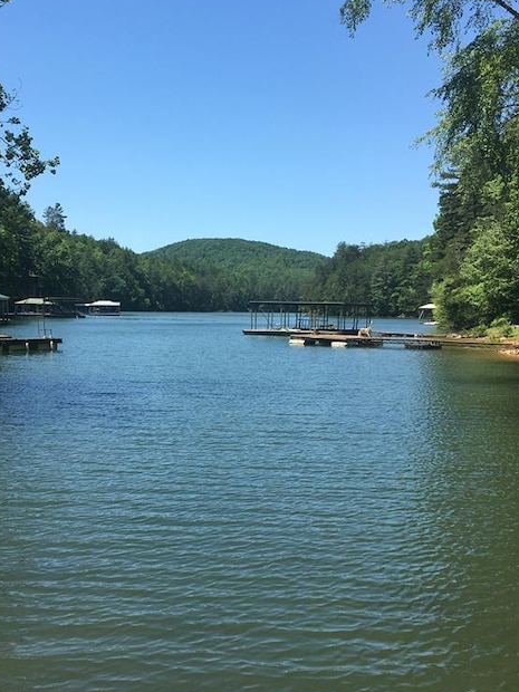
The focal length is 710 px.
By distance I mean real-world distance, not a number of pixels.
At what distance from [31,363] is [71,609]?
1362 inches

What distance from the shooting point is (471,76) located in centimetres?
2373

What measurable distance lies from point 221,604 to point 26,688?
7.33 feet

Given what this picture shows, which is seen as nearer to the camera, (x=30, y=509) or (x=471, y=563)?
(x=471, y=563)

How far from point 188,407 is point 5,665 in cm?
1635

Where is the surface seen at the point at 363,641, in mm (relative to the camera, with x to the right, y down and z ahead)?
(953, 2712, 6424)

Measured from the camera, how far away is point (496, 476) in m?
13.4

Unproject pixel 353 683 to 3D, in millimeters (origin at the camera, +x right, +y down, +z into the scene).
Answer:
(759, 2736, 5651)

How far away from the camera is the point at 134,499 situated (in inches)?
438

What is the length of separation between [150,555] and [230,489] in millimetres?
3360

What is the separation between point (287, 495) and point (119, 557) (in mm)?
3763

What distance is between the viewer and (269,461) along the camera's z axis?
46.4ft

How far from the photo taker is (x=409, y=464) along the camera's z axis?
14.2 meters

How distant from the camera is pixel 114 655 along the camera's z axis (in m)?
5.98

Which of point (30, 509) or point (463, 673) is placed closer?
point (463, 673)

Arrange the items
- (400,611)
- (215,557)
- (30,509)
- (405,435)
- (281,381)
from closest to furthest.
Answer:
(400,611), (215,557), (30,509), (405,435), (281,381)

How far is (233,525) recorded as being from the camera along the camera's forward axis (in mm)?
9885

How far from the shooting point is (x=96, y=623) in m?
6.63

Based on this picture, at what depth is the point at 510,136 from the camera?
24034 mm

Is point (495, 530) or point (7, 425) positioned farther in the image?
point (7, 425)

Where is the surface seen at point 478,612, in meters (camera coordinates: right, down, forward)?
(2.24, 2.73, 7.20)

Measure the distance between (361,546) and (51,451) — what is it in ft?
26.7

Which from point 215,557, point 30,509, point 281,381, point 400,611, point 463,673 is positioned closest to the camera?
point 463,673
